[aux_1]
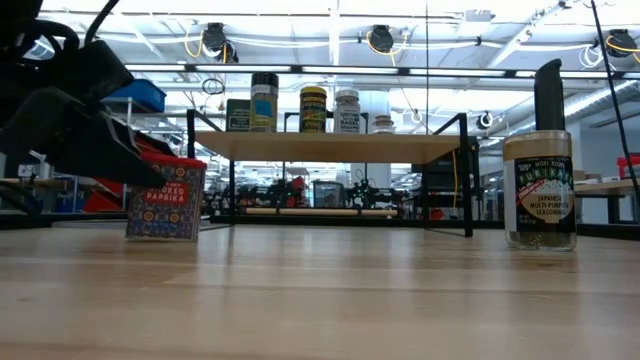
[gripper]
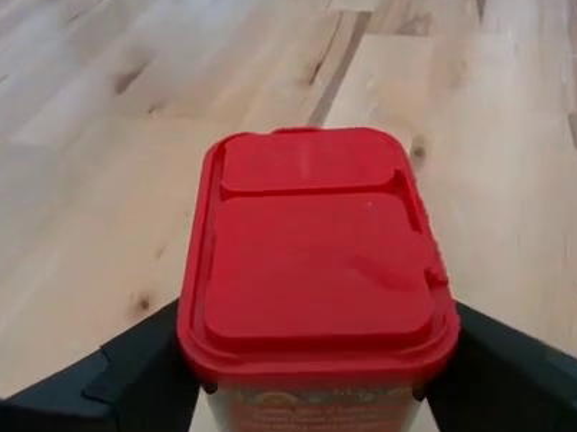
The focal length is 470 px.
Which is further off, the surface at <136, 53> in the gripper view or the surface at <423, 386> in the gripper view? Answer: the surface at <136, 53> in the gripper view
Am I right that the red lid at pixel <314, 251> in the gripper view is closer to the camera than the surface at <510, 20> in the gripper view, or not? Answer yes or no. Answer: yes
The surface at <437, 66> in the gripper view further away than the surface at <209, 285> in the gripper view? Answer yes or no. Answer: yes
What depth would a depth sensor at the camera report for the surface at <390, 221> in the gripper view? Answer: approximately 3.4 inches
